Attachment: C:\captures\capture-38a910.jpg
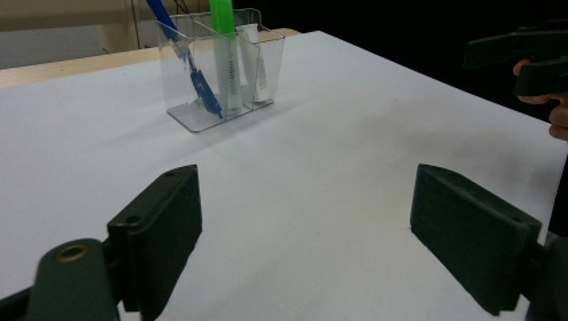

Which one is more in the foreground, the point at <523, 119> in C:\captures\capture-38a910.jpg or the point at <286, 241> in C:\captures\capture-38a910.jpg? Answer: The point at <286, 241> in C:\captures\capture-38a910.jpg.
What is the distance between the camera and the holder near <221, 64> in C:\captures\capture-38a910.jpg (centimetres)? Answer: Approximately 28.4 cm.
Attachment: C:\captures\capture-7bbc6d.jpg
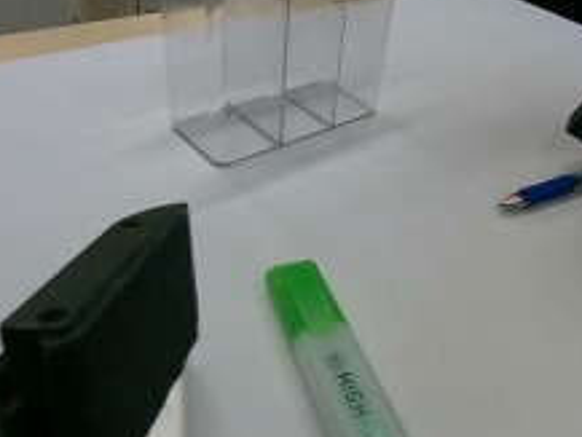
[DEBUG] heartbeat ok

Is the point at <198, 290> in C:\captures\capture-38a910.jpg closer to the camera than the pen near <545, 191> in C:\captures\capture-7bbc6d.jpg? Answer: Yes.
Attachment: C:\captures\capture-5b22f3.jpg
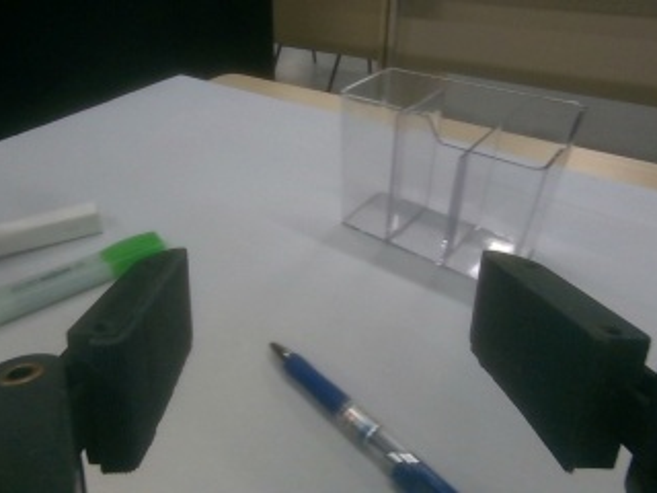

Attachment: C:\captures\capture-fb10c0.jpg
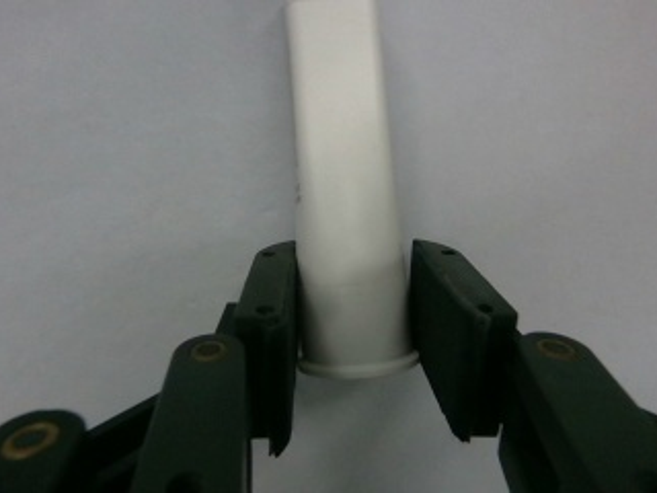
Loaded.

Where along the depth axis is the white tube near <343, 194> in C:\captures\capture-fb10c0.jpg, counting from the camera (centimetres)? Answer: Approximately 9.0 cm.
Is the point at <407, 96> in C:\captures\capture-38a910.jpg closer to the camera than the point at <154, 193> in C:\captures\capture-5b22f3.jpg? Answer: No.
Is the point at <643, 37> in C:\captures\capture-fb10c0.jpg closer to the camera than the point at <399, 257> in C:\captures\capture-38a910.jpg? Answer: Yes.
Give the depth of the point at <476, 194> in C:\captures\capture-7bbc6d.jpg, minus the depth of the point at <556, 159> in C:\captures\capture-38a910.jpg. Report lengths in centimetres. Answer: -5.7 cm.
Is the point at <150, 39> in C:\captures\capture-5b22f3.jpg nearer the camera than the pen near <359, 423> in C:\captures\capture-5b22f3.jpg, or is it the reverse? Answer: The pen near <359, 423> in C:\captures\capture-5b22f3.jpg.
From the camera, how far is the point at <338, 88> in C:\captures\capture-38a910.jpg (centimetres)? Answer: Approximately 45.2 cm.
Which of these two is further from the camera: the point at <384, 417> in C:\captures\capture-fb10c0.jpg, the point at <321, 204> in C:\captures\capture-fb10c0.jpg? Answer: The point at <384, 417> in C:\captures\capture-fb10c0.jpg.
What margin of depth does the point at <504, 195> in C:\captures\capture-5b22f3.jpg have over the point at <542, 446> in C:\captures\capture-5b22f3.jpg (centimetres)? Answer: Approximately 4.6 cm.
